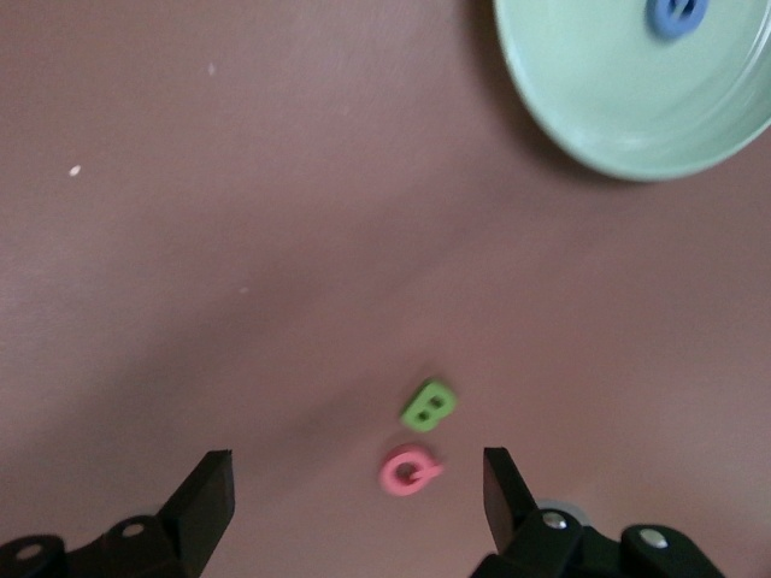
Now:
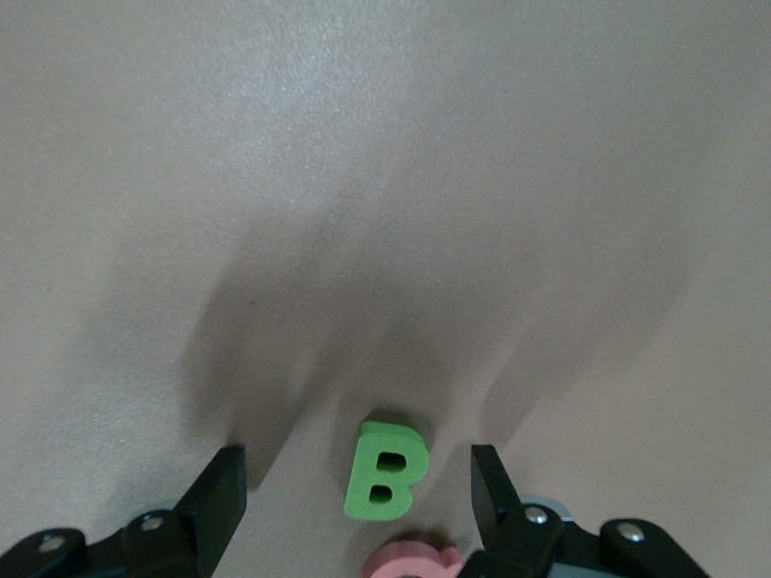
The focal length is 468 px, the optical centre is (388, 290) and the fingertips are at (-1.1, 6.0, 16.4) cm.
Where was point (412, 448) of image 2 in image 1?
[449, 399]
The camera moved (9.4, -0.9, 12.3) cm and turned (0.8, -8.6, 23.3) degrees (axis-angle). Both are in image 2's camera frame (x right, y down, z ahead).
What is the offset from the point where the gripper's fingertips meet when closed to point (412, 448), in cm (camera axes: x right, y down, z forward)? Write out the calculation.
In image 1: (449, 399)
Lens distortion: small
With the camera's turn undone = (449, 399) rotated by (-0.8, 8.6, -23.3) degrees = (563, 361)
Disparity in x = 563 - 412 = 151 px
Pixels from centre = 563 - 388 = 175 px
Depth = (focal length * move right - pixels from centre * move ahead) / disparity = (468 * 9.4 - 175 * 12.3) / 151 = (4399.2 - 2152.5) / 151 = 2246.7 / 151 = 14.9 cm
Right of the camera = (x - centre x) * depth / focal length = (412 - 388) * 14.9 / 468 = 0.8 cm
Down from the camera = (y - centre y) * depth / focal length = (448 - 290) * 14.9 / 468 = 5.0 cm
From the fingertips = (right, down, depth) - fingertips = (0.8, 5.0, 14.9) - (-1.1, 6.0, 16.4) = (1.9, -1.0, -1.5) cm
Between the fingers? maybe
